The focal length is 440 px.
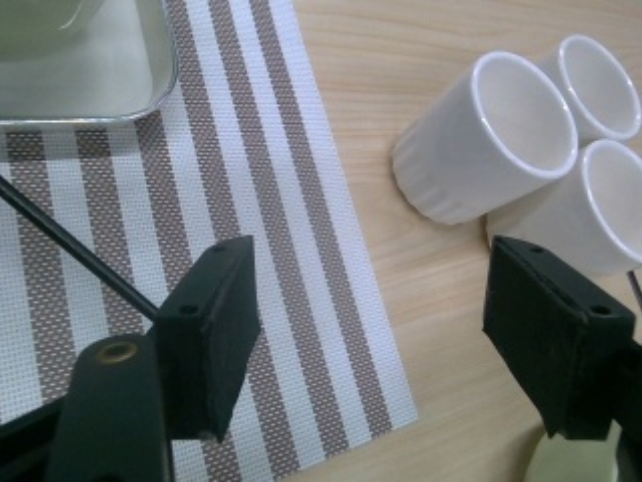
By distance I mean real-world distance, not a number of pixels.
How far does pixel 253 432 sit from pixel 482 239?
16.2cm

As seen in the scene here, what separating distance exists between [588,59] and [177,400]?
0.893 feet

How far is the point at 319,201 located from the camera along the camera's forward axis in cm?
21.1

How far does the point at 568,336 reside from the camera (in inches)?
2.83

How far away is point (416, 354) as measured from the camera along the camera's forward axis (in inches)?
8.18

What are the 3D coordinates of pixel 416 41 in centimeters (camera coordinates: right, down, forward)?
(6.2, -12.9, 27.9)

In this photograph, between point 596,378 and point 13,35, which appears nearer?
point 596,378

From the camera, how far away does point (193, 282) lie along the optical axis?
8.1cm

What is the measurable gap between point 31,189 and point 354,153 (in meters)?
0.14

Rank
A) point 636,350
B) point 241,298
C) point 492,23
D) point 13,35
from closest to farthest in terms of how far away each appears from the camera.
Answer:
point 636,350, point 241,298, point 13,35, point 492,23

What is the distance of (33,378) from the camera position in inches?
5.69

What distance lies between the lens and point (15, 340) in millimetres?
146

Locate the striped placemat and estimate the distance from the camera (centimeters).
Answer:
(255, 151), 20.5 centimeters

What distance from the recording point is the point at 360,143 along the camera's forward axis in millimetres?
233

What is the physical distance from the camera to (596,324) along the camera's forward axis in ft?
0.22

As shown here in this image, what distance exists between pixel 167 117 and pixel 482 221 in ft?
0.58

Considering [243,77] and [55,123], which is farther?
[243,77]

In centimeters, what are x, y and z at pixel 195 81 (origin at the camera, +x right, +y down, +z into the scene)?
(-5.8, -7.4, 20.3)
